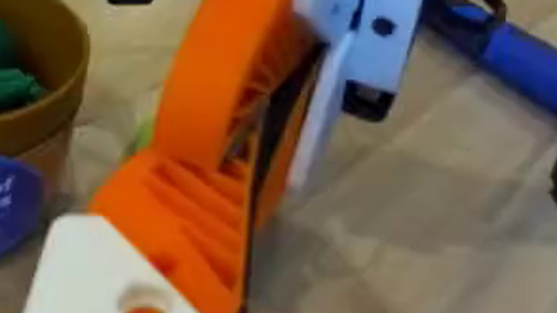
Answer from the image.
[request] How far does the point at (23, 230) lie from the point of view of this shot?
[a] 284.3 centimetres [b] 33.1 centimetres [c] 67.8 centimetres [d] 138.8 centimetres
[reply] [b]
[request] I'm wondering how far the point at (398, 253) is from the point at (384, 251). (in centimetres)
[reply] 0.9 centimetres
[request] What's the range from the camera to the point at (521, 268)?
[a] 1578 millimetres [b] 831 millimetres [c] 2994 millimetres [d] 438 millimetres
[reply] [d]
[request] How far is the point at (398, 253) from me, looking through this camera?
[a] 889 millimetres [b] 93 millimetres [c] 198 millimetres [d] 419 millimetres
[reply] [d]
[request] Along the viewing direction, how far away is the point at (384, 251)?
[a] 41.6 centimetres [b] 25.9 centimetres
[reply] [a]
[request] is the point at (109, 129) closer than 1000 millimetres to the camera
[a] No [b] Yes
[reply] [b]
